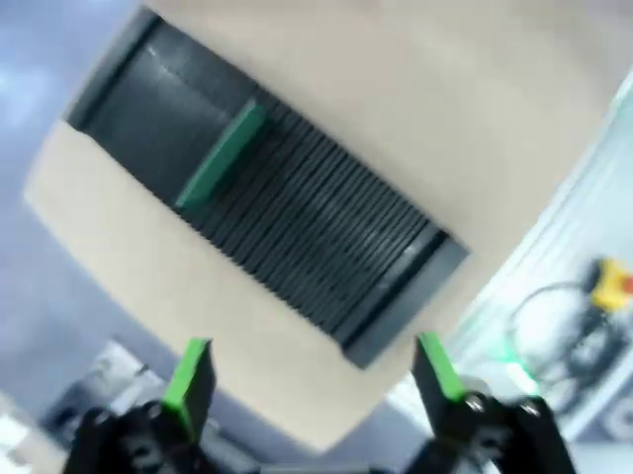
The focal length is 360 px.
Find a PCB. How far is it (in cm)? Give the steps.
Location: (220, 159)
Edges: (182, 208), (260, 104)
Size in pixels = √((260 − 182)² + (208 − 104)²) = 130 px
Physical size ≈ 12.8 cm
Distance = focal length × physical size ÷ size in pixels = 360 × 12.8 ÷ 130 = 35.4 cm
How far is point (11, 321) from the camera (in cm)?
123.3
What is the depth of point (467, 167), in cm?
38.0
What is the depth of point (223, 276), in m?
0.405
